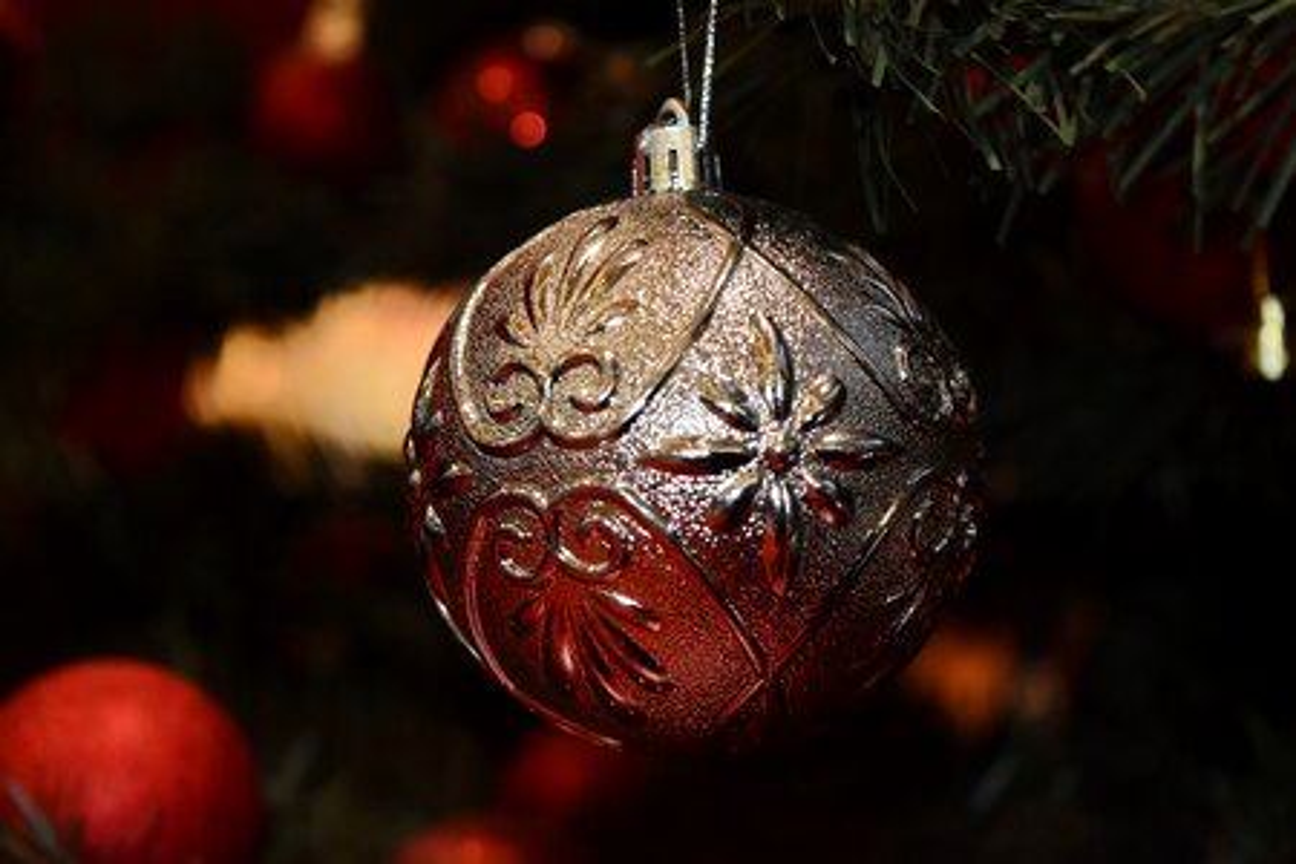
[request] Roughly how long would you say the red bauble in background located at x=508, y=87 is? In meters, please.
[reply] 0.048 m.
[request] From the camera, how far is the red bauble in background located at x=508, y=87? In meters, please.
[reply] 0.752 m.
